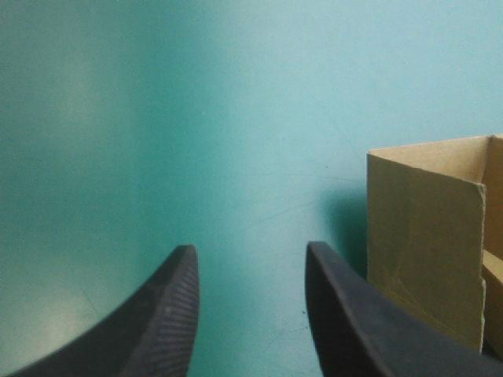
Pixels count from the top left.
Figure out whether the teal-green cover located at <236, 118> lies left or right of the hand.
left
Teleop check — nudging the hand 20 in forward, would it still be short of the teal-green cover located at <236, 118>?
No
